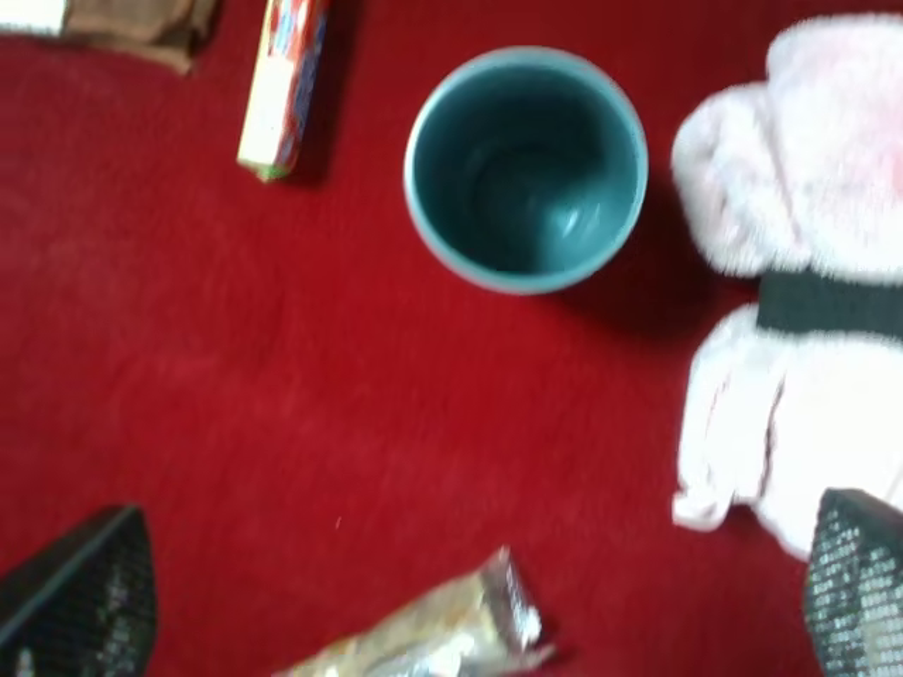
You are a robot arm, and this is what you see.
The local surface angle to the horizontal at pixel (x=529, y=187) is 4°.
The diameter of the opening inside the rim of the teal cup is 66 mm.
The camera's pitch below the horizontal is 83°.
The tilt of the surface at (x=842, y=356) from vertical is 55°.
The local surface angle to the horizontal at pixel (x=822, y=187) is 46°.
